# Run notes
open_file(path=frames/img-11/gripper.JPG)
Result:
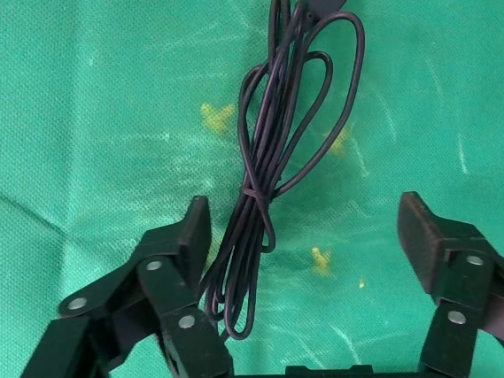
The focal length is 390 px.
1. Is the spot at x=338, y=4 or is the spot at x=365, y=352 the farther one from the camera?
spot at x=365, y=352
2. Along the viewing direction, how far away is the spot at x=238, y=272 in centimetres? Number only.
17
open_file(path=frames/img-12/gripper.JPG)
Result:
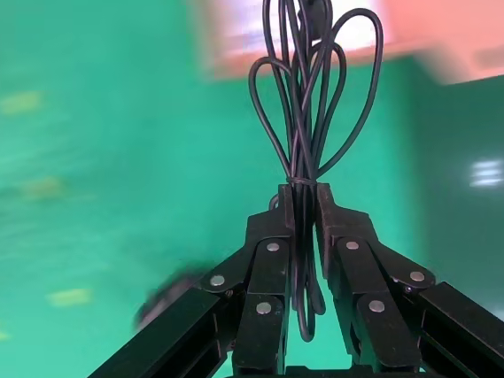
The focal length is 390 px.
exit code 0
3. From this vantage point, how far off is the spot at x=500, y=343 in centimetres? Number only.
7
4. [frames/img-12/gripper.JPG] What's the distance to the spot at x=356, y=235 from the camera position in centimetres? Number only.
12
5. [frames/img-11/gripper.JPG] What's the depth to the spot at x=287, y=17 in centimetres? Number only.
16
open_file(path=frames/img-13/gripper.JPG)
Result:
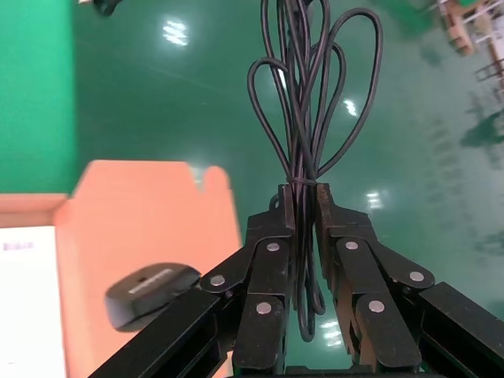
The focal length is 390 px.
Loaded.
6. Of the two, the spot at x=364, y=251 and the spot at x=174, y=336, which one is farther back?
spot at x=364, y=251
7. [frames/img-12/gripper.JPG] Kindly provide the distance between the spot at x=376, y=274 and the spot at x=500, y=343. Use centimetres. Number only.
3
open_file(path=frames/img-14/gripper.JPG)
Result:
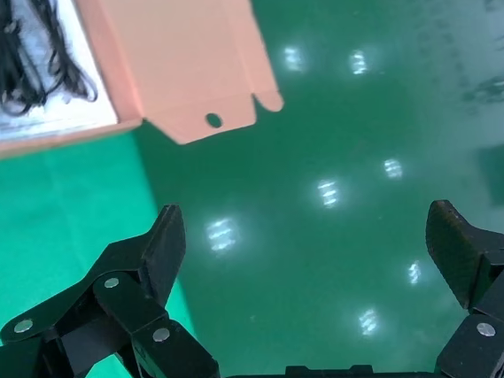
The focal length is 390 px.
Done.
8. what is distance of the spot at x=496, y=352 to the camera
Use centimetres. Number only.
7
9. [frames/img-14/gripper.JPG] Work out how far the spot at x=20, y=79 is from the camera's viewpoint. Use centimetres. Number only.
42
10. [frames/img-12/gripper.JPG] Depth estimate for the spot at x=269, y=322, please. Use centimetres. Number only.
8
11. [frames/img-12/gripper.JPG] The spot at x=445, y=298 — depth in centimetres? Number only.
9
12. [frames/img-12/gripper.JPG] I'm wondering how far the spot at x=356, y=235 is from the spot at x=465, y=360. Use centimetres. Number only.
5
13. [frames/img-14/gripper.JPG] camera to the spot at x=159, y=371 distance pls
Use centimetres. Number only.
8
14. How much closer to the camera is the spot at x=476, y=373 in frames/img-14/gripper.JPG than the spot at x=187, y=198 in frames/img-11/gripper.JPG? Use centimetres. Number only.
11
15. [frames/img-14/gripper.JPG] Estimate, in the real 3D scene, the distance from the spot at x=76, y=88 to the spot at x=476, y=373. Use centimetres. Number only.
48
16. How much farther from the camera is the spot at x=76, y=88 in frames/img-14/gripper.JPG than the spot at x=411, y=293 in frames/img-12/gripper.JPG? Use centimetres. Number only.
36
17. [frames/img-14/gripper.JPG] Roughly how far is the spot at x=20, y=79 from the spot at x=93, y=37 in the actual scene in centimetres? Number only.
10
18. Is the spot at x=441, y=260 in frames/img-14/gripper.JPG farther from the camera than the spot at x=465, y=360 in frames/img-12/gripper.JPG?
Yes.
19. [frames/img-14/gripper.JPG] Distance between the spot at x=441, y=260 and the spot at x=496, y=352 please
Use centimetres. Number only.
7
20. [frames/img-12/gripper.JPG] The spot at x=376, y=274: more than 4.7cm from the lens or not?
Yes.
